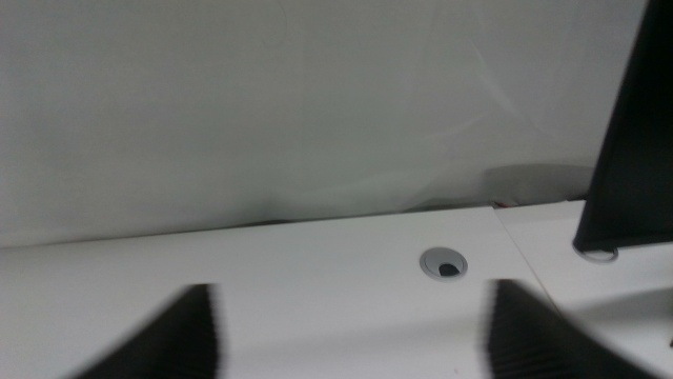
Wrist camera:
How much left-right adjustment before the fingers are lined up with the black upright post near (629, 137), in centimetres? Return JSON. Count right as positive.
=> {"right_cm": 24.0}
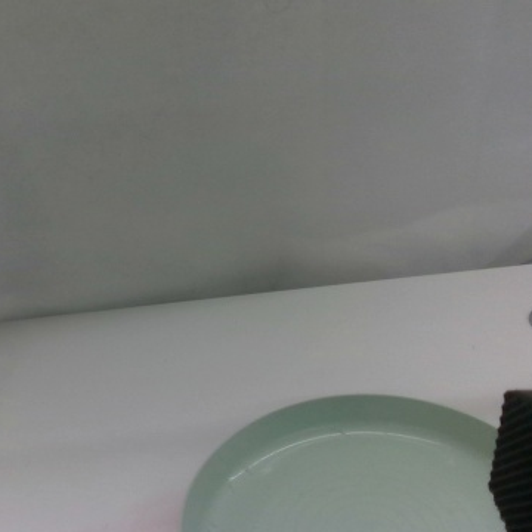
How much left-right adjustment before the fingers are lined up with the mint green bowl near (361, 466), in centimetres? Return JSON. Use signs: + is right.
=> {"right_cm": 8.7}
